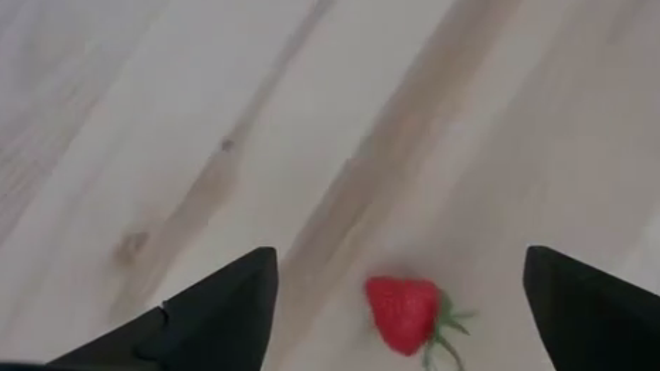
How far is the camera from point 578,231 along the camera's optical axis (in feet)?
0.698

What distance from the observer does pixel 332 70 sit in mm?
194

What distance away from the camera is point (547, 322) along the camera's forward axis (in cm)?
9.2

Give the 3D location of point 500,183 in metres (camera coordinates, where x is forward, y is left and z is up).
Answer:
(0.206, -0.079, 0.001)

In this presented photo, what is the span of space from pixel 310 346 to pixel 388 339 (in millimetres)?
36

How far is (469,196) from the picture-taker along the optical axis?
0.672 ft

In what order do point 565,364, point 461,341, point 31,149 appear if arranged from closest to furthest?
point 565,364, point 31,149, point 461,341

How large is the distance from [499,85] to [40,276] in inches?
8.16

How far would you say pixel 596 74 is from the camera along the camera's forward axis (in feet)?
0.680

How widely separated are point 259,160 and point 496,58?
114 mm

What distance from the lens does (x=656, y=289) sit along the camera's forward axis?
22.1 cm

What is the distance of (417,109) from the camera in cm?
19.9

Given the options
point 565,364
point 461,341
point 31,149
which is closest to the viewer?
point 565,364

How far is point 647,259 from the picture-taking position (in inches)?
8.61

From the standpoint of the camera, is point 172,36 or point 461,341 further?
point 461,341

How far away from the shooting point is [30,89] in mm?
182

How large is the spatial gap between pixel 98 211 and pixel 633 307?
0.603ft

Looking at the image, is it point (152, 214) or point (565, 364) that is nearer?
point (565, 364)

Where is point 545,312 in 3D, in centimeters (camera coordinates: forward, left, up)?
(9.2, -4.5, -2.7)

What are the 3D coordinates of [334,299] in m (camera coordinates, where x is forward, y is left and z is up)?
(0.202, -0.003, -0.050)

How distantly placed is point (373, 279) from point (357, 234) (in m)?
0.022

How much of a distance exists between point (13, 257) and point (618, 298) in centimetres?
20.5
